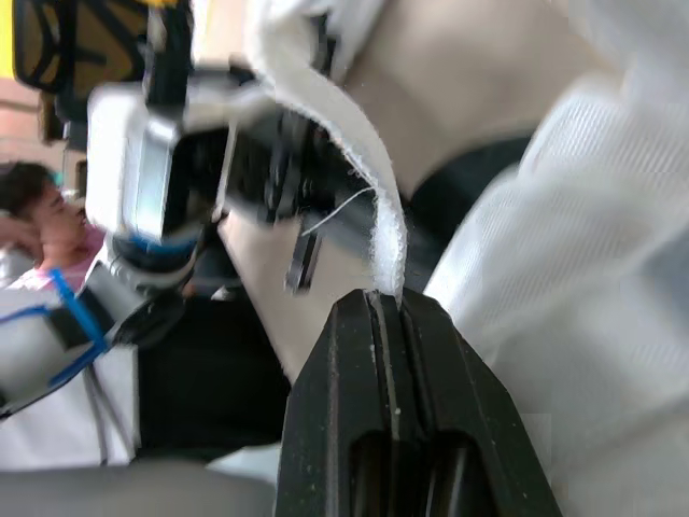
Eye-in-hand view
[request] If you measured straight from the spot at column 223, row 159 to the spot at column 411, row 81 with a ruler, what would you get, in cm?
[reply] ~10.9 centimetres
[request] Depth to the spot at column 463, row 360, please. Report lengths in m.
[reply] ~0.067 metres
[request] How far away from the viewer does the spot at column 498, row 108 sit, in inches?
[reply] ~6.7 inches
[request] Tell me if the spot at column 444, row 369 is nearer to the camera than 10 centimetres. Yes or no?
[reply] yes
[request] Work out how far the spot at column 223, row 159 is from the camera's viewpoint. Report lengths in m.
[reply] ~0.169 metres
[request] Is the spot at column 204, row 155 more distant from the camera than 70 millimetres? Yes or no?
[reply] yes
